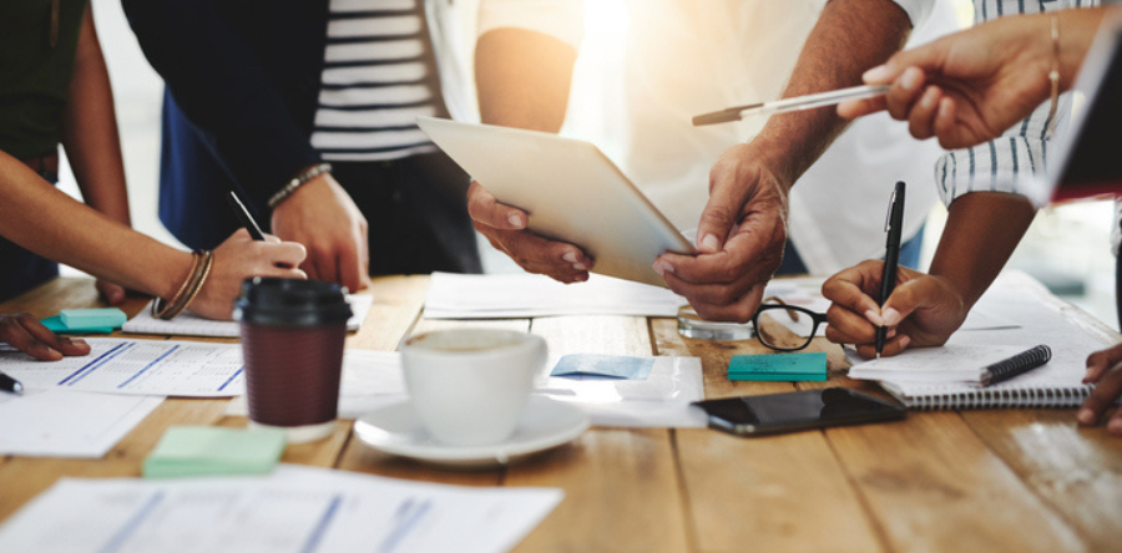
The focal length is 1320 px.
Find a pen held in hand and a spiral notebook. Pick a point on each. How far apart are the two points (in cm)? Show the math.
Pen held in hand: at (791, 105), depth ≈ 94.3 cm
Spiral notebook: at (986, 350), depth ≈ 100.7 cm
Difference across the image ≈ 24.1 cm
Depth difference = 100.7 − 94.3 = 6.4 cm
Straight-line distance = √(difference across the image² + depth difference²) = √(24.1² + 6.4²) = 24.9 cm
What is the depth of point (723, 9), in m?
1.542
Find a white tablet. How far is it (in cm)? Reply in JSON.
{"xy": [564, 194], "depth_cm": 103.1}
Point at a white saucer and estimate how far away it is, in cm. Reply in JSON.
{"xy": [424, 449], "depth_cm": 77.2}
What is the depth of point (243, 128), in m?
1.369
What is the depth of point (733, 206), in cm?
113.6
